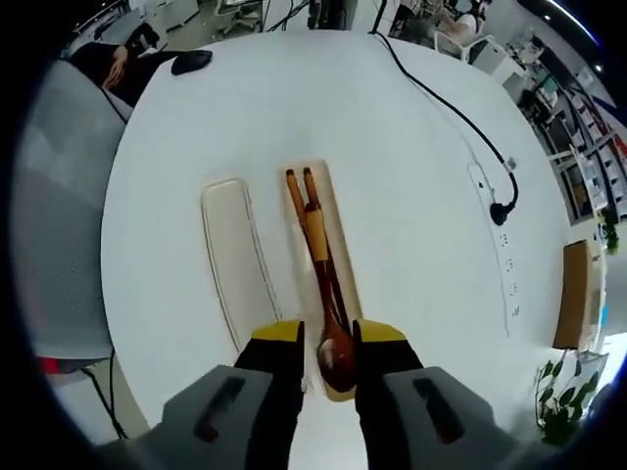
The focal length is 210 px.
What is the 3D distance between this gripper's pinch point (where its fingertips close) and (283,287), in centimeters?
7.8

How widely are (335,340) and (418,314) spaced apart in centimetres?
9.9

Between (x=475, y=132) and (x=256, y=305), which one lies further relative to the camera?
(x=475, y=132)

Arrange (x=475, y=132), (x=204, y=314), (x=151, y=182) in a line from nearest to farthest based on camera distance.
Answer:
(x=204, y=314), (x=151, y=182), (x=475, y=132)

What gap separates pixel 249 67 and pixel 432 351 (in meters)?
0.512

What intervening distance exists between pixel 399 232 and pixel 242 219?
16.7 cm

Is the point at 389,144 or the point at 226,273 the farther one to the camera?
the point at 389,144

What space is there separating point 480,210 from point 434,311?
0.170 m

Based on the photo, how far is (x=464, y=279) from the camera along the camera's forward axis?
21.3 cm

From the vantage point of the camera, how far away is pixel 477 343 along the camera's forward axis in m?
0.192

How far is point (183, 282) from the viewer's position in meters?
0.175

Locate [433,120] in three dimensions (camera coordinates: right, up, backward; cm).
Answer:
(18.4, 18.2, -28.0)

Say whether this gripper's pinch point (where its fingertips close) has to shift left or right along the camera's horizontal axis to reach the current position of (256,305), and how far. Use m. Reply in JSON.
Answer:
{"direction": "left", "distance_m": 0.076}

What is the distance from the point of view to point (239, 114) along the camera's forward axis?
0.774ft

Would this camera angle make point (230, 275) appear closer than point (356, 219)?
Yes

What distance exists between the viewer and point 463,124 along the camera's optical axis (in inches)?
11.64

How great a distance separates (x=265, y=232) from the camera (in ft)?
0.655

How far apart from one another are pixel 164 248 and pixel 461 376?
406 millimetres

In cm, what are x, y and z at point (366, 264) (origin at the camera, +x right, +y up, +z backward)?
(4.3, -3.6, -20.4)

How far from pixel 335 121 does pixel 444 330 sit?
296 mm

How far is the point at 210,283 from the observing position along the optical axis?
179mm

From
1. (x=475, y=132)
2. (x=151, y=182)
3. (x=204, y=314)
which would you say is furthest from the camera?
(x=475, y=132)

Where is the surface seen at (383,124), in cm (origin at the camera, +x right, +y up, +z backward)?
(8.4, 14.7, -25.8)

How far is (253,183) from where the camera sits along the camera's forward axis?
0.212 m

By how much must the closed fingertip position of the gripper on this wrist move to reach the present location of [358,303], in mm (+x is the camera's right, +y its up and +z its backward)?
(21, -15, -57)

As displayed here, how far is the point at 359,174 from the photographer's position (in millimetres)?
230

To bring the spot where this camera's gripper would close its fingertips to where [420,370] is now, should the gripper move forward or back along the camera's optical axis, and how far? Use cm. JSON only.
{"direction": "back", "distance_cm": 6.9}
